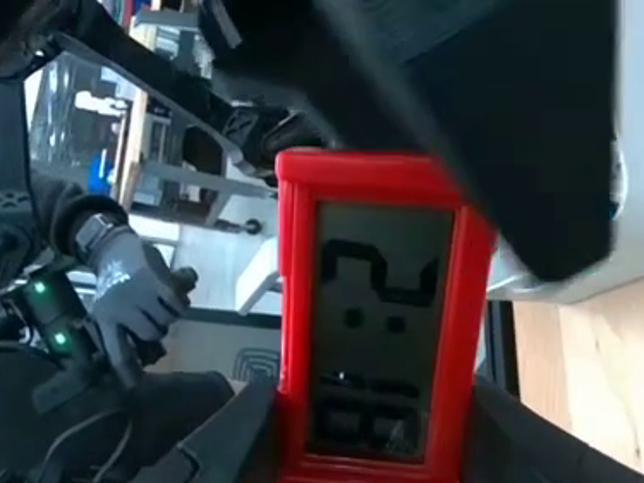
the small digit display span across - 2cm.
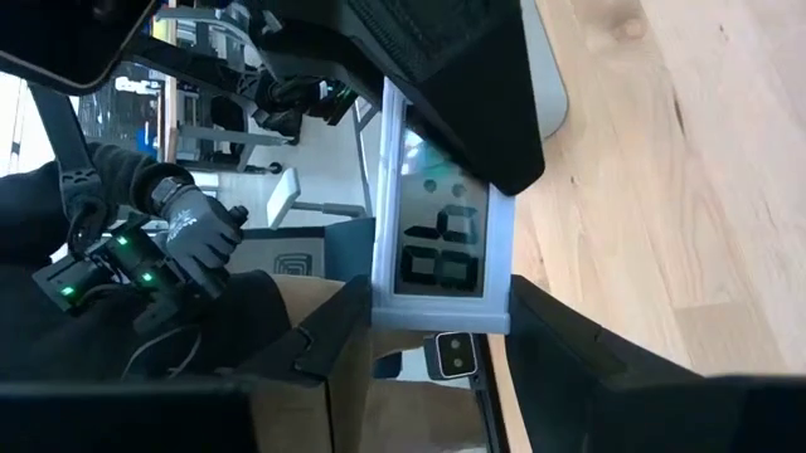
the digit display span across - 2cm.
